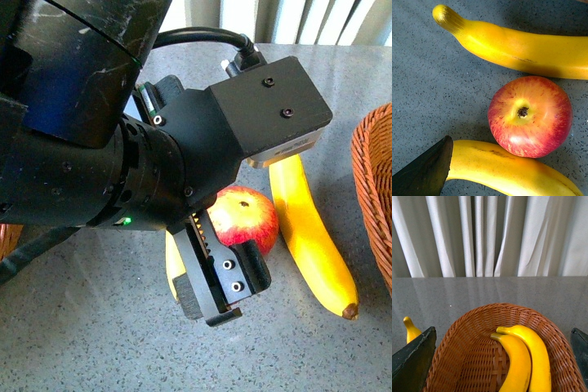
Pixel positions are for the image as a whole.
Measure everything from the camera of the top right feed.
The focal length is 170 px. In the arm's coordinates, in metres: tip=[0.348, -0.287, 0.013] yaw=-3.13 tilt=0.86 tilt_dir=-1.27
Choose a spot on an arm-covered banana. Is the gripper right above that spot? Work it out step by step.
Arm-covered banana: pixel (509, 170)
Spot straight below the gripper: (526, 144)
Gap right in the picture ~ -0.019 m
Gap up in the picture ~ -0.020 m
Picture right, in the arm's axes = (cos(yaw), sin(yaw)) = (cos(-3.13), sin(-3.13)) = (-1.000, -0.012)
Picture up, in the arm's axes = (-sin(yaw), cos(yaw)) = (0.012, -1.000)
Move = gap right * picture right + gap up * picture up = -0.019 * (-1.000, -0.012) + (-0.020) * (0.012, -1.000) = (0.019, 0.020) m
Target = tip + move = (0.348, -0.287) + (0.019, 0.020) = (0.367, -0.267) m
Distance to move = sqrt(0.019**2 + 0.020**2) = 0.028 m
Lined up (within 0.02 m)? 0.028 >= 0.02, so no
